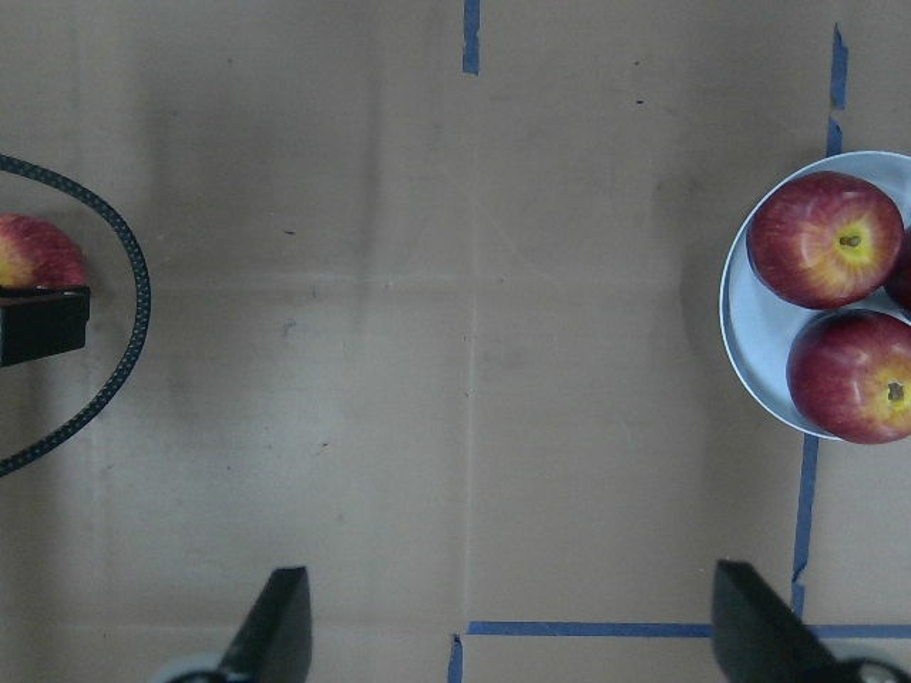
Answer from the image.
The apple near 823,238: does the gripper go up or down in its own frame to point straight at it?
Up.

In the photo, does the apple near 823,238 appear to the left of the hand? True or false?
false

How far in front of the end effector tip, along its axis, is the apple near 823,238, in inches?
8.3 in.

